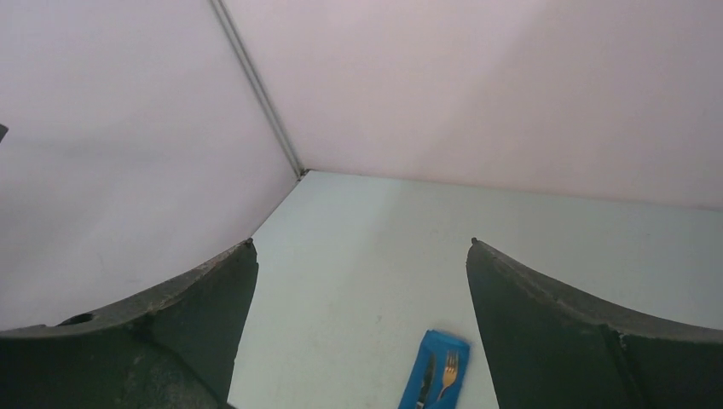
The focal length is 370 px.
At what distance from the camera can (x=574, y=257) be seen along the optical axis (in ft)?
2.42

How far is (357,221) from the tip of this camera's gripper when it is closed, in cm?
85.6

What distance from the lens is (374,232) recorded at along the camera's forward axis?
0.96 meters

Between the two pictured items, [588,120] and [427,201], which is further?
[427,201]

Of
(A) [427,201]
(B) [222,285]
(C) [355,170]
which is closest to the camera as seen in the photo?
(B) [222,285]

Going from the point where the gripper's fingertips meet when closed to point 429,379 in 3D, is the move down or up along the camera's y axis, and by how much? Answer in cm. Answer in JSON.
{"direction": "down", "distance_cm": 28.2}

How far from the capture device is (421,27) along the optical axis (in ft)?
2.46

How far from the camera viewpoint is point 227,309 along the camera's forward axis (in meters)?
0.11

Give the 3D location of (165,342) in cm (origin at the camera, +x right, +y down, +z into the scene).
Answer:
(-4.3, 3.0, 8.0)

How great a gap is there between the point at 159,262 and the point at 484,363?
0.81m

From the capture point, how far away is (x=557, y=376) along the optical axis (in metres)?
0.08

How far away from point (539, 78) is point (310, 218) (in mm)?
682

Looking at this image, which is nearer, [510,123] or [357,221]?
[510,123]

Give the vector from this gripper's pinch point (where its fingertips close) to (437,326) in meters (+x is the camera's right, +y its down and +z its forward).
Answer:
(0.143, 0.220, 0.562)

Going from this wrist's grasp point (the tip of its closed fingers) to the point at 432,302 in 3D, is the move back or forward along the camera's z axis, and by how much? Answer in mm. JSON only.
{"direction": "forward", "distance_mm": 606}

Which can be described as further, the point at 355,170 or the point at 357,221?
the point at 355,170

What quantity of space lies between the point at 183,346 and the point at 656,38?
76.9 centimetres

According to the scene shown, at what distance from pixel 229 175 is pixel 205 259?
0.827 ft

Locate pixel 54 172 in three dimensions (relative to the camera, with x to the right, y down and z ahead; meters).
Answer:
(-0.627, -0.065, 0.735)

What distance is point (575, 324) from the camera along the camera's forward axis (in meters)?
0.07

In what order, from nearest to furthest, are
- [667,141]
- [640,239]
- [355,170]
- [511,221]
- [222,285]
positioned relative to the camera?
1. [222,285]
2. [667,141]
3. [640,239]
4. [511,221]
5. [355,170]

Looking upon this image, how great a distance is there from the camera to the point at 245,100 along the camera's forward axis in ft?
3.55

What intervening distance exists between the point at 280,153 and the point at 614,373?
123.2 centimetres

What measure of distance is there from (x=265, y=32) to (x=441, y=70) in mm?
481

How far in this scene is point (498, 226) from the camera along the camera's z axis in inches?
33.60

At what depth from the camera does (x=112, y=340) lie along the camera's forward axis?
0.06 m

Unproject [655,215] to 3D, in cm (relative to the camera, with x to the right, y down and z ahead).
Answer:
(60.3, 2.2, 75.5)
